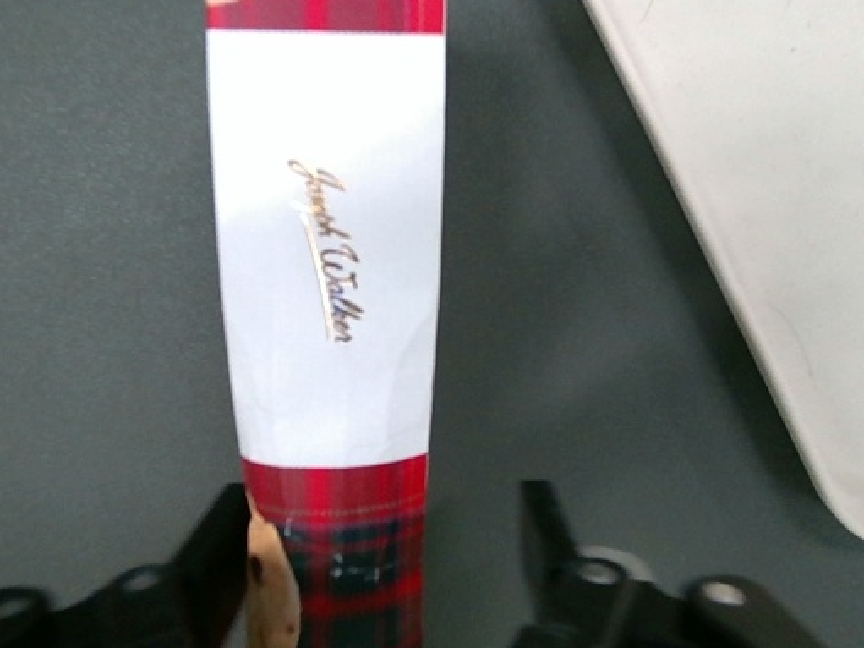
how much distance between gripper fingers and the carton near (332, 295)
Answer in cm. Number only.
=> 7.1
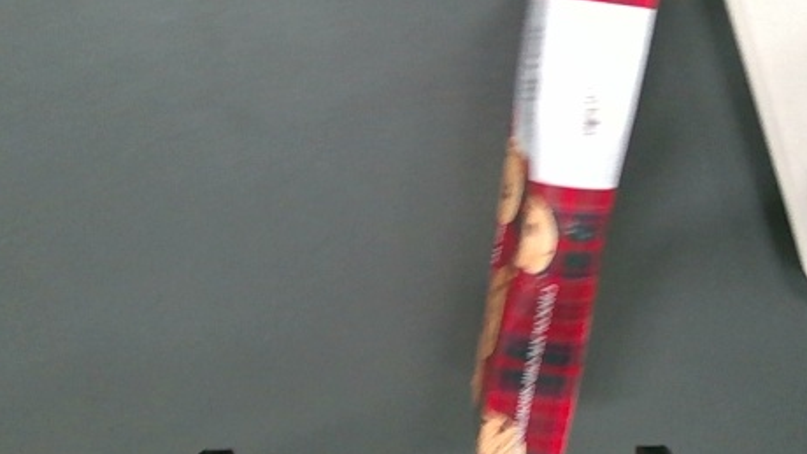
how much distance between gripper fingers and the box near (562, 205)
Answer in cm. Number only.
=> 13.7
